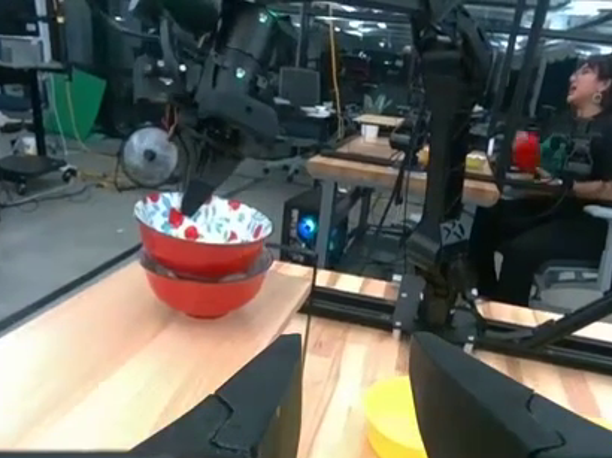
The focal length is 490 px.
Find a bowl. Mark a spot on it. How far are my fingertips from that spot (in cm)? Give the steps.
Where the fingertips would meet: at (361, 357), depth ≈ 11.0 cm
Bowl: at (205, 245), depth ≈ 39.6 cm
Ahead = object depth − fingertip depth = 39.6 − 11.0 = 28.6 cm
Right of the fingertips ≈ -10.1 cm
Down from the fingertips ≈ -4.2 cm
Straight-line distance = √(ahead² + right² + down²) = √(28.6² + (-10.1)² + (-4.2)²) = 30.6 cm
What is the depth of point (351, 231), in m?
3.038
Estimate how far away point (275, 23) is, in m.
0.459
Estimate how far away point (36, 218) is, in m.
3.526
